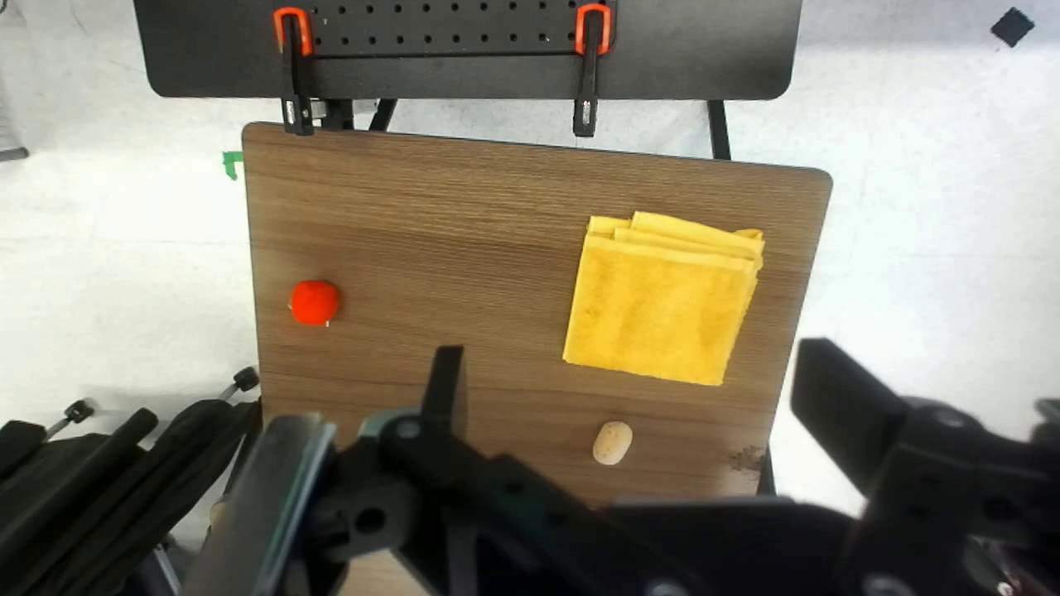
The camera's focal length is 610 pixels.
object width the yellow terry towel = 0.188 m
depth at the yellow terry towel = 0.665 m
